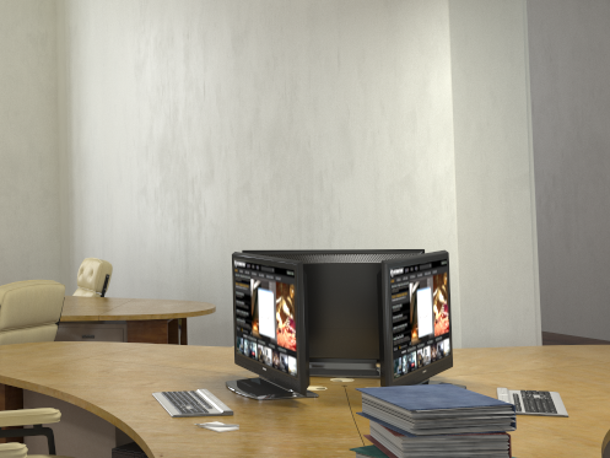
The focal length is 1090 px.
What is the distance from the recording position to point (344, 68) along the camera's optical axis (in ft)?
24.5

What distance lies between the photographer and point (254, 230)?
857 cm

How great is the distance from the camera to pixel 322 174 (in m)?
7.74

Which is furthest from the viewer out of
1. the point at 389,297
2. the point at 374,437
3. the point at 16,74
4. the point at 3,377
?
the point at 16,74

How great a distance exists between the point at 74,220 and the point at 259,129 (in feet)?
14.0

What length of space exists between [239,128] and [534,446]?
17.5 ft

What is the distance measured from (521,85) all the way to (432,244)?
3.55 ft

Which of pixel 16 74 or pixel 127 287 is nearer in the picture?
pixel 127 287

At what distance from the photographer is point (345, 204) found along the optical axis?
752cm

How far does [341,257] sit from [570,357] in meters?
1.31

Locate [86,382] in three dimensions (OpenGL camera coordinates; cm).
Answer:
(-95, -68, -475)

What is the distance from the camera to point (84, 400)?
171 inches

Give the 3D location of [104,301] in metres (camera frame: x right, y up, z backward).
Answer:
(-1.54, -0.57, -8.43)

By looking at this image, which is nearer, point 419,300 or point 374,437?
point 374,437

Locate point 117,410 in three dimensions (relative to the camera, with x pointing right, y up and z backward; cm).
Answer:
(-71, -69, -415)

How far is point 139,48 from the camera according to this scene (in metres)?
10.3

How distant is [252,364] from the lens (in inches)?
188

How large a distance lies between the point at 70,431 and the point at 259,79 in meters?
3.98

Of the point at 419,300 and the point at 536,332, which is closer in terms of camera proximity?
the point at 419,300

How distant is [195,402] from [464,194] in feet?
9.27

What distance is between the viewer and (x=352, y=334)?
5057 mm

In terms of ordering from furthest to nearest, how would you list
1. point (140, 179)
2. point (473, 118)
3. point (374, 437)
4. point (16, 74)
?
point (16, 74), point (140, 179), point (473, 118), point (374, 437)

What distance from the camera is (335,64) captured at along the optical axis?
754cm
